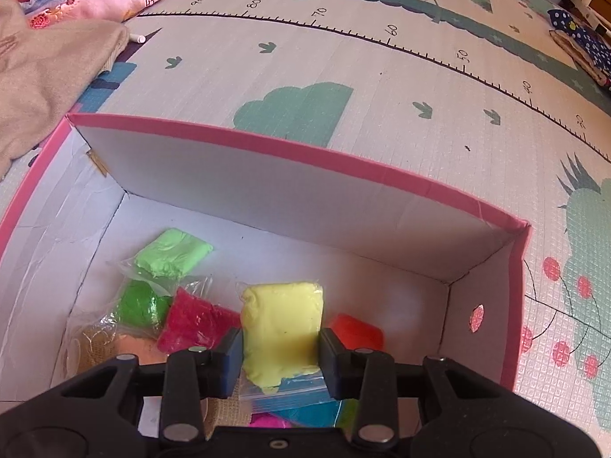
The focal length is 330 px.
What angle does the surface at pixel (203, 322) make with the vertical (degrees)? 77
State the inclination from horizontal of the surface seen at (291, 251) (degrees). 1
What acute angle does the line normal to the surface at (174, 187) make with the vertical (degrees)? 90
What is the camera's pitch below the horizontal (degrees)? 65
